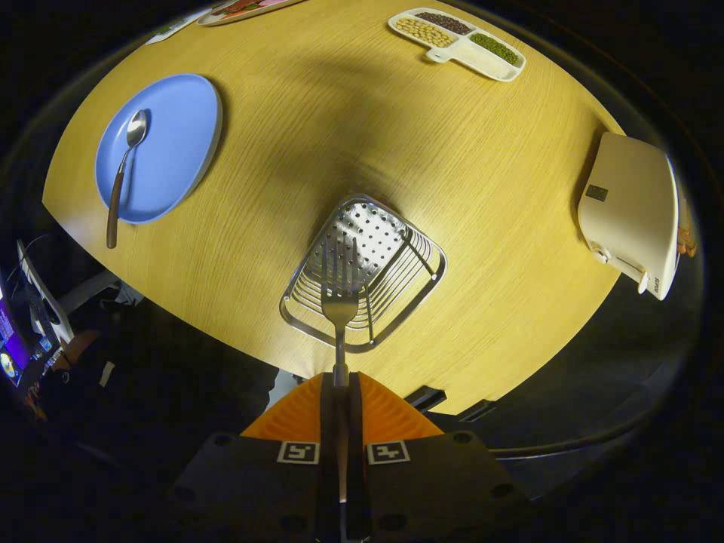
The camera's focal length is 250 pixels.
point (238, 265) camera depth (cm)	23.9
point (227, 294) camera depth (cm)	25.3
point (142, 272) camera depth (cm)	23.8
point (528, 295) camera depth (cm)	26.1
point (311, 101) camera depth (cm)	17.3
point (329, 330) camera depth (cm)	27.1
